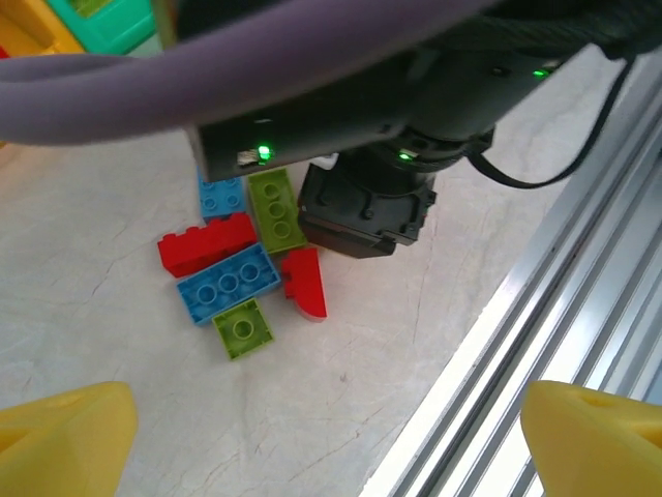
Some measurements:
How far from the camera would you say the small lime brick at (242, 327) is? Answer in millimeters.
About 269 mm.
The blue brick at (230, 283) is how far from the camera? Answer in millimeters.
About 274 mm.
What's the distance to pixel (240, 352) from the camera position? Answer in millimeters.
About 263 mm.
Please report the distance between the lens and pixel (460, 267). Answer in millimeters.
About 315 mm.
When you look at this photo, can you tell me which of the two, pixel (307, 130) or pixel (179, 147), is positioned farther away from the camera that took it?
Pixel (179, 147).
